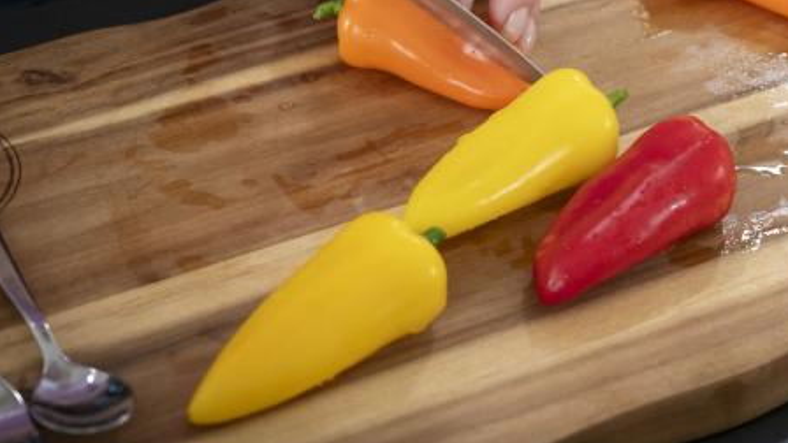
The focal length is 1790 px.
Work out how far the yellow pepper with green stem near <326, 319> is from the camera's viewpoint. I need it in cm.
~49.9cm
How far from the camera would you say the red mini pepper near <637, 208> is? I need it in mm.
~531mm
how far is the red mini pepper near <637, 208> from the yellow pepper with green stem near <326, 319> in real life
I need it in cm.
~9.9cm
